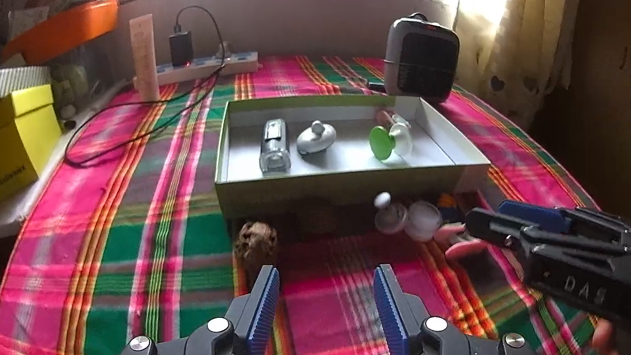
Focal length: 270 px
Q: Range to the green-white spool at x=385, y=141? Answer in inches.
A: 9.8
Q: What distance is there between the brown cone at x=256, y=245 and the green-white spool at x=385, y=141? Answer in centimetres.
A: 15.9
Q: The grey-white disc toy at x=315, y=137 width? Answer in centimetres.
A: 4.2
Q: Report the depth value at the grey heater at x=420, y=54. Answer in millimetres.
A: 343
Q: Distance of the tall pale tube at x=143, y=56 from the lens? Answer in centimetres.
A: 30.0
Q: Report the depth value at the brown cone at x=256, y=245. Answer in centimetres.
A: 15.3
